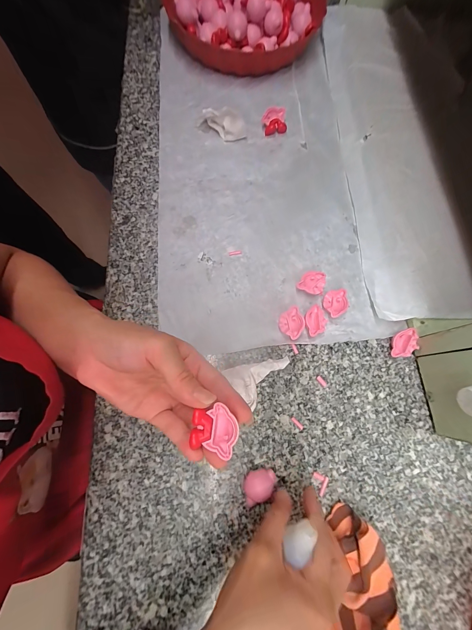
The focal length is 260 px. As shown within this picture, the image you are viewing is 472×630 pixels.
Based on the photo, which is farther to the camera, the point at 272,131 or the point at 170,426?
the point at 272,131

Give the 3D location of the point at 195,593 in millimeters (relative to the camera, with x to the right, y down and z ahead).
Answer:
(-37, 257, 235)

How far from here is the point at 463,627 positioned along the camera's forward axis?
9.34 inches

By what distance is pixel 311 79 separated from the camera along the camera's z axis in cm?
41.2

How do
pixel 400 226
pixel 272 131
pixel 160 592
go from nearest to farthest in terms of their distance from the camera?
pixel 160 592 < pixel 400 226 < pixel 272 131

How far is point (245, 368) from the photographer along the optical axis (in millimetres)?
282

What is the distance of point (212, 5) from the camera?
0.392m

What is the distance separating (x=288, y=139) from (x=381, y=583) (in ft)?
1.708

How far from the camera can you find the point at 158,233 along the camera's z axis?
0.330 meters

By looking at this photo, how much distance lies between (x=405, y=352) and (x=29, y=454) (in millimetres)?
379

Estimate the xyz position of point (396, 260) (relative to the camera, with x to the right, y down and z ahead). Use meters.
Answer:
(0.200, -0.069, 0.319)

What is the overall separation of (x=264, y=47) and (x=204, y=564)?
64.2 centimetres

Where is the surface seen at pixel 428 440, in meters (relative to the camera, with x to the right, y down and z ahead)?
(0.211, 0.137, 0.279)

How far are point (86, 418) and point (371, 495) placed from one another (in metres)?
0.322

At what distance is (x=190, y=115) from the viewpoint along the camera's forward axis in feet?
1.267

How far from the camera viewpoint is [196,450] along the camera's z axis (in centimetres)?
18.6

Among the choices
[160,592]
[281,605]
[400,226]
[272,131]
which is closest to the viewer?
[281,605]

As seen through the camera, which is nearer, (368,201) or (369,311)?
(369,311)

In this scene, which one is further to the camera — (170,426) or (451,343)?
(451,343)

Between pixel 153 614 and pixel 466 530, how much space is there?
31.3 centimetres

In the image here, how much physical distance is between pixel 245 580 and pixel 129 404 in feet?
0.483

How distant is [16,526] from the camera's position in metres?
0.190

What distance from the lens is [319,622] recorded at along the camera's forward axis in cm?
16.4
